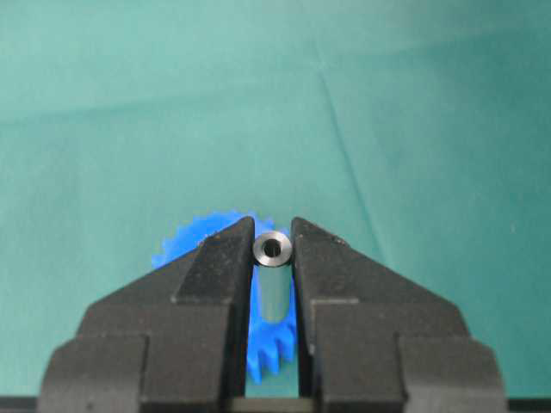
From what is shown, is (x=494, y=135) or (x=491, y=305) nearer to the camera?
(x=491, y=305)

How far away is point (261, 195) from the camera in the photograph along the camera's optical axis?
0.32 m

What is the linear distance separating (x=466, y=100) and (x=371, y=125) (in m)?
0.06

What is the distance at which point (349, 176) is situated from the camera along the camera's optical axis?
12.85 inches

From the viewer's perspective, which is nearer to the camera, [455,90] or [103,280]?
[103,280]

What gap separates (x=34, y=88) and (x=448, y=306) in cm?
34.5

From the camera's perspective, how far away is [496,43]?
14.84 inches

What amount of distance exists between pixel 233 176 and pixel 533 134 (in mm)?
182

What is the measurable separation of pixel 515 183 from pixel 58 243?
0.26 meters

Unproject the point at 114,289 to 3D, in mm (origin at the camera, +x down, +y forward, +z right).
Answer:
(39, 295, -83)

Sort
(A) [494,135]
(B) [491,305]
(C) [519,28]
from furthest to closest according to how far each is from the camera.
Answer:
(C) [519,28], (A) [494,135], (B) [491,305]

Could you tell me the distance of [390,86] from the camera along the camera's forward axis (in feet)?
1.18

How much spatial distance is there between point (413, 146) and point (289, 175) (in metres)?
0.08

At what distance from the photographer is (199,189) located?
0.33 metres

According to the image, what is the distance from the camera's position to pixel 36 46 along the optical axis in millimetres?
387

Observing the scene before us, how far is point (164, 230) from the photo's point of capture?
312mm

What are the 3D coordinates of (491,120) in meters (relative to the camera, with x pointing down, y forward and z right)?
(-0.058, 0.344, 0.135)

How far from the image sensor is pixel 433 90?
35.7cm

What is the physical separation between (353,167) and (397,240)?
5.3 cm

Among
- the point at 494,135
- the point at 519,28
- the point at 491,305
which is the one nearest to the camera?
the point at 491,305

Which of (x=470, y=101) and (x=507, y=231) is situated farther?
(x=470, y=101)

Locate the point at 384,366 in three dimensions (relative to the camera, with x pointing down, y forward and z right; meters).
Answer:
(0.022, 0.082, 0.016)

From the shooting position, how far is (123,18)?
0.40 metres
